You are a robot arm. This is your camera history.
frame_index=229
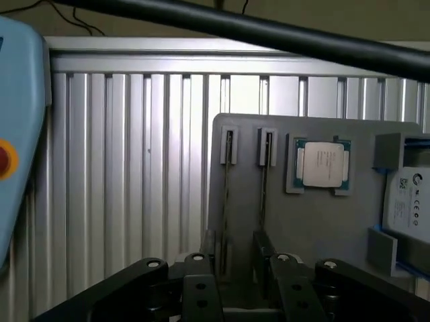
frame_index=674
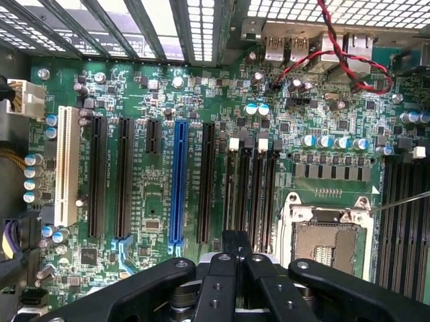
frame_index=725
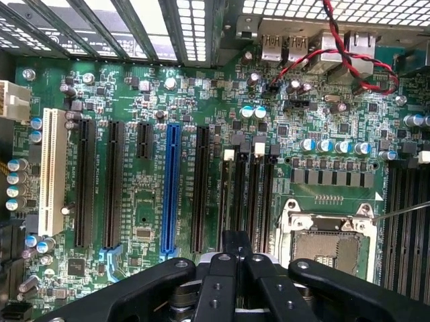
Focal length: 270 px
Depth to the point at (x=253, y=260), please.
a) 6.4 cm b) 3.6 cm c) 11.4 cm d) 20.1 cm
c) 11.4 cm
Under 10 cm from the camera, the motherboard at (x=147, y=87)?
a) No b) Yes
a) No
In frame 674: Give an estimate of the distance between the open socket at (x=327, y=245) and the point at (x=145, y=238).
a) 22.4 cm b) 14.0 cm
b) 14.0 cm
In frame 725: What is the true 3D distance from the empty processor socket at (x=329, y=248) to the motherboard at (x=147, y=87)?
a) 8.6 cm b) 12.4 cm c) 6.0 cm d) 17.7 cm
d) 17.7 cm
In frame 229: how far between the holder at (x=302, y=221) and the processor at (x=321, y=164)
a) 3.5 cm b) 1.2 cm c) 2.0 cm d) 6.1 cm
d) 6.1 cm
